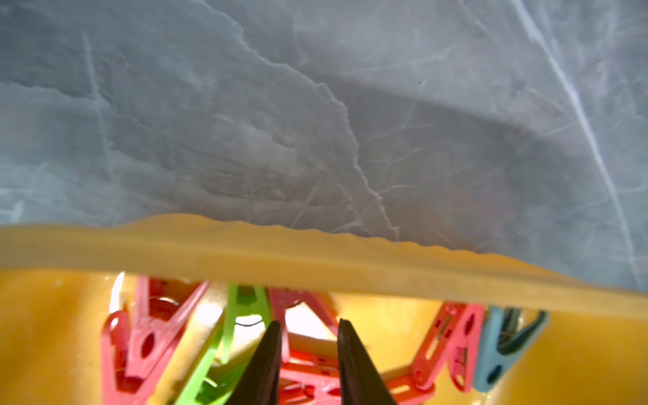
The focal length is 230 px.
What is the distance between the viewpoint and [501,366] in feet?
0.381

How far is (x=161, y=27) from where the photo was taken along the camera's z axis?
0.087 meters

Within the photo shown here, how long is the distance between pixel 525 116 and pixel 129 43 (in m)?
0.184

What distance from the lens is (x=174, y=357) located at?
0.338ft

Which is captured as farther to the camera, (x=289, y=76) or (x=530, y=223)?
(x=530, y=223)

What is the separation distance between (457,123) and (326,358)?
12.8 cm

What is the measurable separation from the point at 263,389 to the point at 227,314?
0.154 feet

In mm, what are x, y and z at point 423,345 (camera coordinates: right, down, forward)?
(59, 71, 121)

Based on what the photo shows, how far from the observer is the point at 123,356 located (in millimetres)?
94

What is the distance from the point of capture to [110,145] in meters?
0.091

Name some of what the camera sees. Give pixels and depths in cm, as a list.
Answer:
- red clothespin (308,371): 10.6 cm

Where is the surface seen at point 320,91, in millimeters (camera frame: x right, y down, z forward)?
(3, -46, 100)

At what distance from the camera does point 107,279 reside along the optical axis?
3.51 inches

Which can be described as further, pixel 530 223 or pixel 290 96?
pixel 530 223

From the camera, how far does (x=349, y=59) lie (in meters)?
0.099

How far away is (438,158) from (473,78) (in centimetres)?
3.9

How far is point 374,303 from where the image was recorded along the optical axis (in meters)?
0.114

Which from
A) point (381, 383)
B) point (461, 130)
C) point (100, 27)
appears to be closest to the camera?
point (381, 383)
